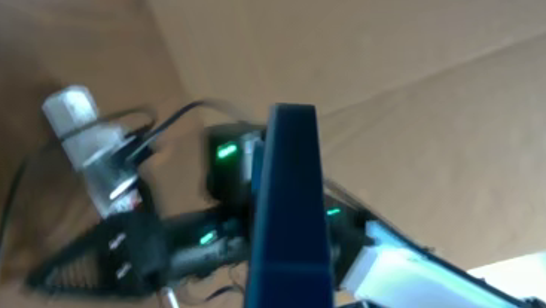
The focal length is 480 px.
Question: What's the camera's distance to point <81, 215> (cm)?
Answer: Somewhere near 55.1 centimeters.

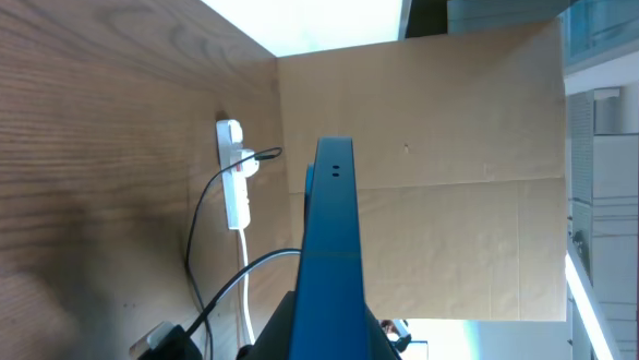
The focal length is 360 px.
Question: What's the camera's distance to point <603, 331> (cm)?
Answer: Somewhere near 270.8 centimeters.

